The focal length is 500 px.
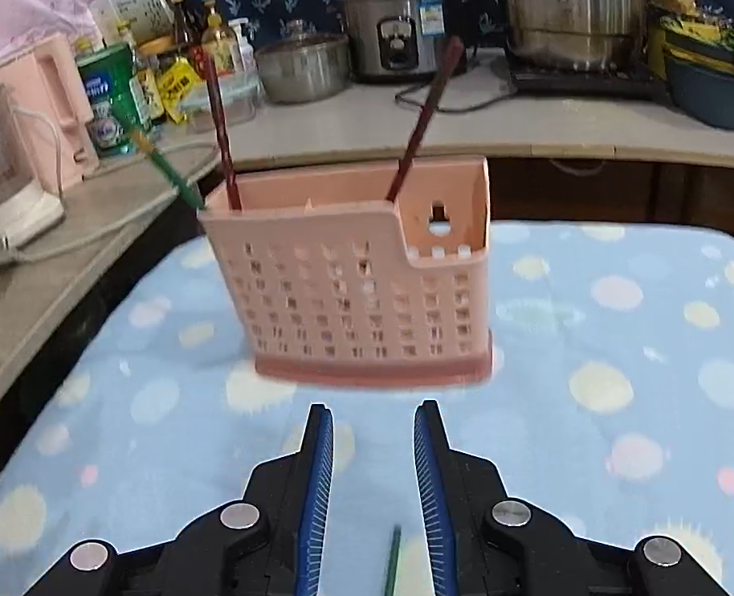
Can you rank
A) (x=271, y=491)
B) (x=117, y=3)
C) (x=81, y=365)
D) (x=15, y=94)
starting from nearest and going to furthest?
1. (x=271, y=491)
2. (x=81, y=365)
3. (x=15, y=94)
4. (x=117, y=3)

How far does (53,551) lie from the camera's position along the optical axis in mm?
274

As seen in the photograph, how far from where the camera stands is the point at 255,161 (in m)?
0.702

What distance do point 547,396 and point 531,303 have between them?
105 millimetres

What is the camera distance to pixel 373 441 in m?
0.326

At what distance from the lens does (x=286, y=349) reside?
369mm

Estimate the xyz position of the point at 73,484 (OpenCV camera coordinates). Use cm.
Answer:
(-23.2, 14.7, 32.3)

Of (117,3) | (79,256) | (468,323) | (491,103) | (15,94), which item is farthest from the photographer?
(117,3)

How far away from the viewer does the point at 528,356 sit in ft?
1.191

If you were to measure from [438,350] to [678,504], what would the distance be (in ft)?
0.637

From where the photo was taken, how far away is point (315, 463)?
3.80 inches

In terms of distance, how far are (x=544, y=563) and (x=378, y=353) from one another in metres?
0.286

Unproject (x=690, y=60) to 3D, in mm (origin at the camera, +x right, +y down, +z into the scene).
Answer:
(500, -369, 588)

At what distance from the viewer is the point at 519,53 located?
0.793 metres

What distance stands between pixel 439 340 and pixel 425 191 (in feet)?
0.335

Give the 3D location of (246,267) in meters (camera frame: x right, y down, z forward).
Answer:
(-0.081, -0.021, 0.329)

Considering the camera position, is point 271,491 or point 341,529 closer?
point 271,491

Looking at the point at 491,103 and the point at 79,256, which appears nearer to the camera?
the point at 79,256

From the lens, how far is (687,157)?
0.560m

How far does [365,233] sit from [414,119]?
0.512 m

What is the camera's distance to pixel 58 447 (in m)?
0.356

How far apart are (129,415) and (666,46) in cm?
91.0

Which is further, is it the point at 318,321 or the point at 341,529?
the point at 318,321
